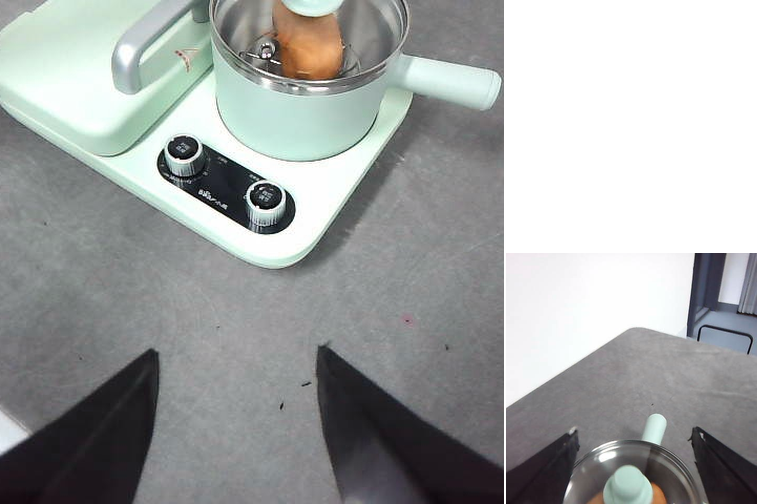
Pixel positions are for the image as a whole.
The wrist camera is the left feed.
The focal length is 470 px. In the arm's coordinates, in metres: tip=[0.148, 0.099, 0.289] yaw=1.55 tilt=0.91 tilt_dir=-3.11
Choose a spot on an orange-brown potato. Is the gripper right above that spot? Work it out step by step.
Orange-brown potato: pixel (312, 48)
Going straight down, the gripper lands at: (255, 474)
Gap right in the image ≈ 0.048 m
Gap up in the image ≈ 0.291 m
Image right, in the arm's axes = (cos(yaw), sin(yaw)) = (cos(1.55), sin(1.55)) = (0.021, 1.000)
Image up, in the arm's axes = (-sin(yaw), cos(yaw)) = (-1.000, 0.021)
Move = gap right × image right + gap up × image up = 0.048 × (0.021, 1.000) + 0.291 × (-1.000, 0.021) = (-0.290, 0.054) m
New position = tip + move = (0.148, 0.099) + (-0.290, 0.054) = (-0.142, 0.153) m
Distance to move = √((-0.290)² + 0.054²) = 0.295 m
Lined up (within 0.02 m)? 0.295 ≥ 0.02, so no
